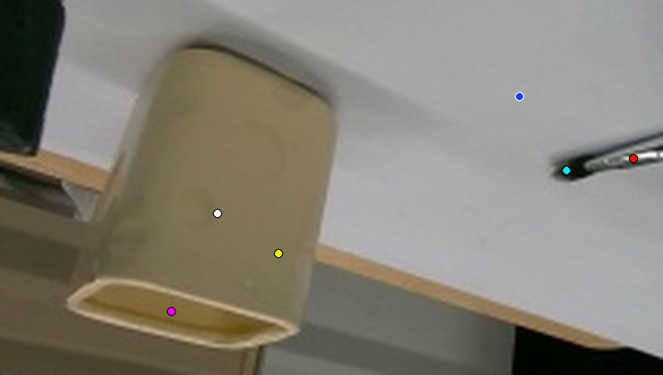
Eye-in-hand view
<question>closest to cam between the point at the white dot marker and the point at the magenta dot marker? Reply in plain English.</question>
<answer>That would be the point at the white dot marker.</answer>
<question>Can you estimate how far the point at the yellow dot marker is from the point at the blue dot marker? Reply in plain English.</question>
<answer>Estimated: 124 millimetres.</answer>
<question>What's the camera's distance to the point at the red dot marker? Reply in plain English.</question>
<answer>Around 304 millimetres.</answer>
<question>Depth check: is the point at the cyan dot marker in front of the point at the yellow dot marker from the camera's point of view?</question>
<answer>No.</answer>
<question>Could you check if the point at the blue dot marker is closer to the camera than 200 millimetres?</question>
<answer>No.</answer>
